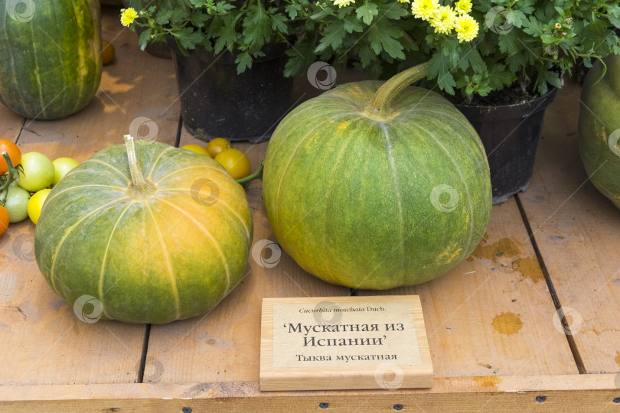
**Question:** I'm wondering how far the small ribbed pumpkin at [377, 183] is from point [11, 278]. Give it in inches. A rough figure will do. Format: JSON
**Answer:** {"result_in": 15}

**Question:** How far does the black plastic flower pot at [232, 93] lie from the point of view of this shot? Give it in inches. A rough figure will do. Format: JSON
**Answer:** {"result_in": 45}

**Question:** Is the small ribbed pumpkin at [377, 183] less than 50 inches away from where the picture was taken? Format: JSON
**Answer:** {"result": true}

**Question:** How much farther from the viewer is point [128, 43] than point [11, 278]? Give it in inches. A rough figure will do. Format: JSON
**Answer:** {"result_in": 17}

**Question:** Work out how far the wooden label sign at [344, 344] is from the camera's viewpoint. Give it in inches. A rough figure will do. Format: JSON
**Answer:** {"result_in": 35}

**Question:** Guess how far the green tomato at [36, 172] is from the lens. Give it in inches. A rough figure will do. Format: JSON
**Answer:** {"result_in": 41}

